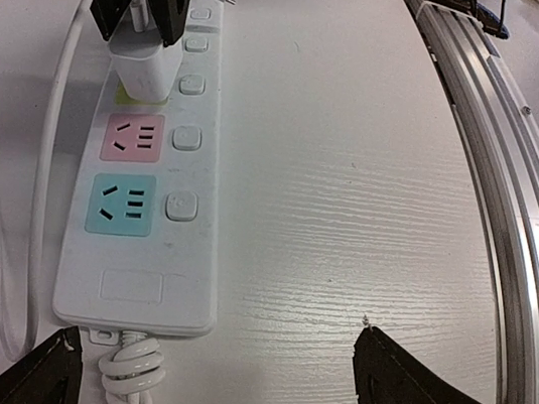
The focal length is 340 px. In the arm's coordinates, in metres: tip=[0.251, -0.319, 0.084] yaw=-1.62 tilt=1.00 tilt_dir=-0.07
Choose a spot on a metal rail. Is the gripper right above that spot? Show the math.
Metal rail: pixel (496, 142)
Going straight down, the gripper lands at: (214, 360)
Gap right in the picture ≈ 0.242 m
Gap up in the picture ≈ 0.143 m
Picture right, in the arm's axes = (cos(yaw), sin(yaw)) = (cos(-1.62), sin(-1.62)) = (-0.049, -0.999)
Picture up, in the arm's axes = (-sin(yaw), cos(yaw)) = (0.999, -0.049)
Move = gap right · picture right + gap up · picture up = 0.242 · (-0.049, -0.999) + 0.143 · (0.999, -0.049) = (0.131, -0.249) m
New position = tip + move = (0.251, -0.319) + (0.131, -0.249) = (0.382, -0.568) m
Length of the move = √(0.131² + (-0.249)²) = 0.281 m
Lined up (within 0.02 m)? 0.281 ≥ 0.02, so no
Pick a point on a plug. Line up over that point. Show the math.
Plug: pixel (146, 66)
Going straight down, the gripper lands at: (214, 360)
Gap right in the picture ≈ -0.034 m
Gap up in the picture ≈ 0.122 m
Picture right, in the arm's axes = (cos(yaw), sin(yaw)) = (cos(-1.62), sin(-1.62)) = (-0.049, -0.999)
Picture up, in the arm's axes = (-sin(yaw), cos(yaw)) = (0.999, -0.049)
Move = gap right · picture right + gap up · picture up = -0.034 · (-0.049, -0.999) + 0.122 · (0.999, -0.049) = (0.124, 0.028) m
New position = tip + move = (0.251, -0.319) + (0.124, 0.028) = (0.375, -0.291) m
Length of the move = √(0.124² + 0.028²) = 0.127 m
Lined up before the move (within 0.02 m)? 0.127 ≥ 0.02, so no
